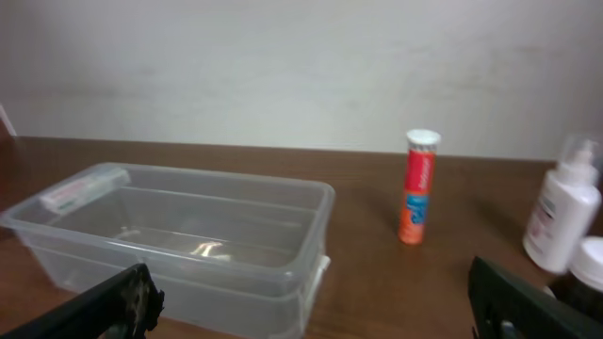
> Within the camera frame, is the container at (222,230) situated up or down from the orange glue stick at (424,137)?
down
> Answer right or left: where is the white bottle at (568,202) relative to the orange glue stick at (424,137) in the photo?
right
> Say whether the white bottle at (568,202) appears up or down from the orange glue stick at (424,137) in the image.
down
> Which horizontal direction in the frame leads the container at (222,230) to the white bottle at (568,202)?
right
